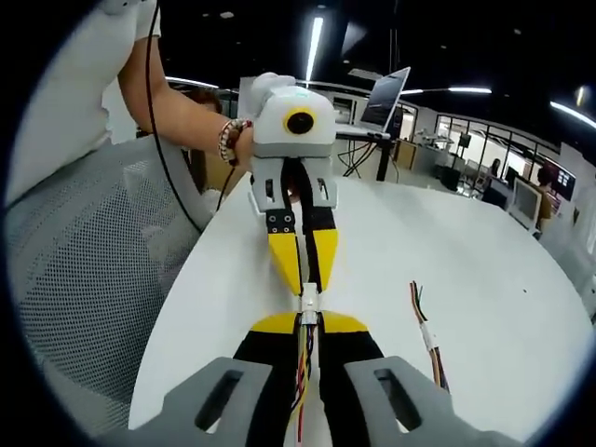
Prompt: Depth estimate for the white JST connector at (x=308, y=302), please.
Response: 13.1 centimetres.

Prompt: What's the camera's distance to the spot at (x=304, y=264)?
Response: 24.3 centimetres.

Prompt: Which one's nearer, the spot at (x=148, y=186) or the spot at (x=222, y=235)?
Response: The spot at (x=148, y=186).

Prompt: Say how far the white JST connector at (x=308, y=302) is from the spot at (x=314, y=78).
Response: 646.6 centimetres.

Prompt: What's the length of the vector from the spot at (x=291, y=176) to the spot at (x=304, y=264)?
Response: 10.9 centimetres.

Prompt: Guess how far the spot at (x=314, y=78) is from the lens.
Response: 471.9 centimetres.

